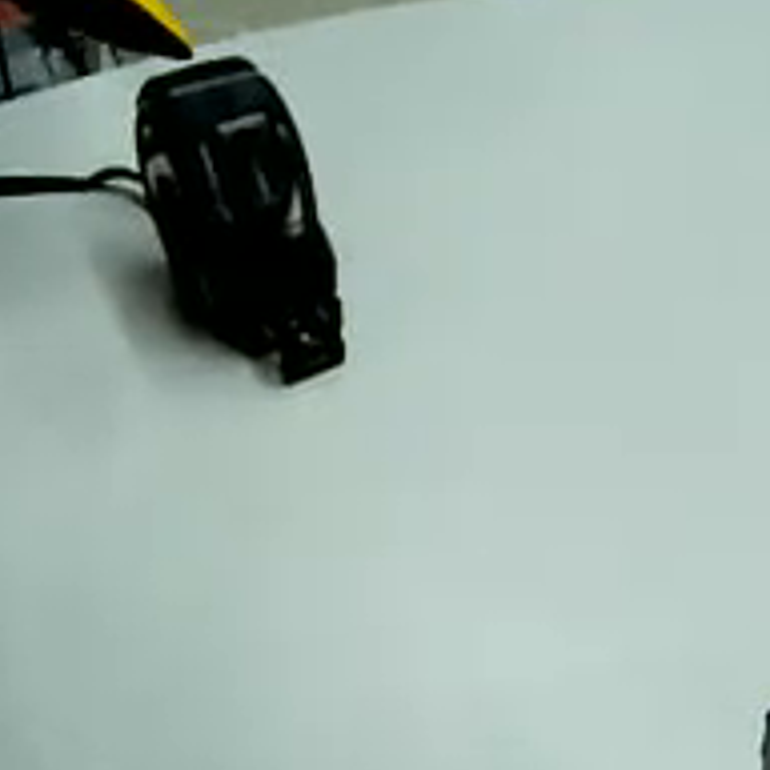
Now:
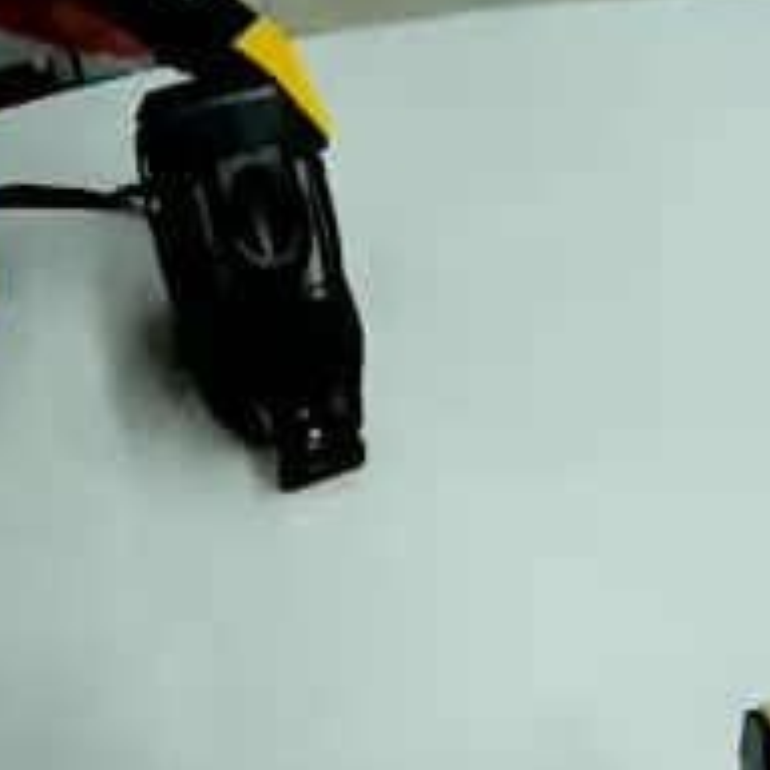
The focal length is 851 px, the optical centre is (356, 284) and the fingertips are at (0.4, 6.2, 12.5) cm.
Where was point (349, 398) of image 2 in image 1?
[330, 308]
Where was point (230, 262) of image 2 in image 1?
[233, 202]
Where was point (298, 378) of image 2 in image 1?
[292, 297]
